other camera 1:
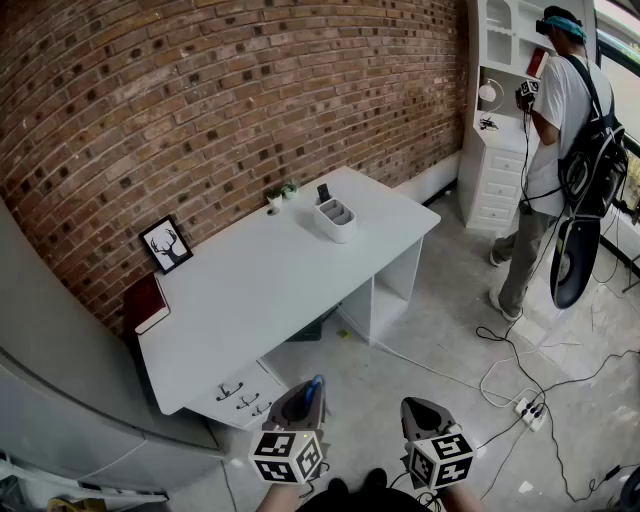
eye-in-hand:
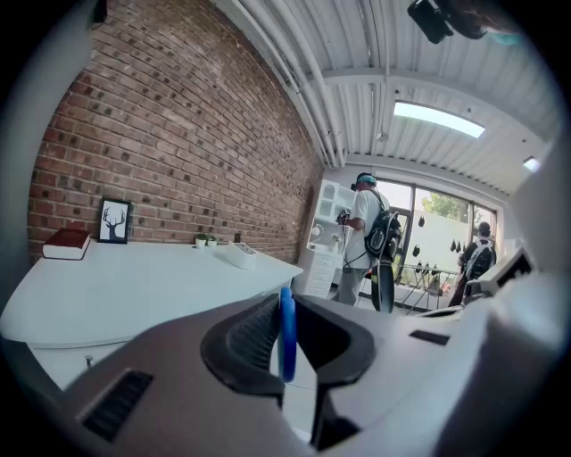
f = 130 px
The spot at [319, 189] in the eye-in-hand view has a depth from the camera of 2.22 m.
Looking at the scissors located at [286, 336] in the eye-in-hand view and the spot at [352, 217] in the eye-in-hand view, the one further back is the spot at [352, 217] in the eye-in-hand view.
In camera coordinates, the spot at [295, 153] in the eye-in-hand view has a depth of 1.73 m.
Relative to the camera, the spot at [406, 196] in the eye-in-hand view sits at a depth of 2.51 m.
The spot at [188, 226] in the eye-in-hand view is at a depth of 0.77 m.
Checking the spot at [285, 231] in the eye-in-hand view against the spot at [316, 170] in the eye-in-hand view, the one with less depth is the spot at [285, 231] in the eye-in-hand view.
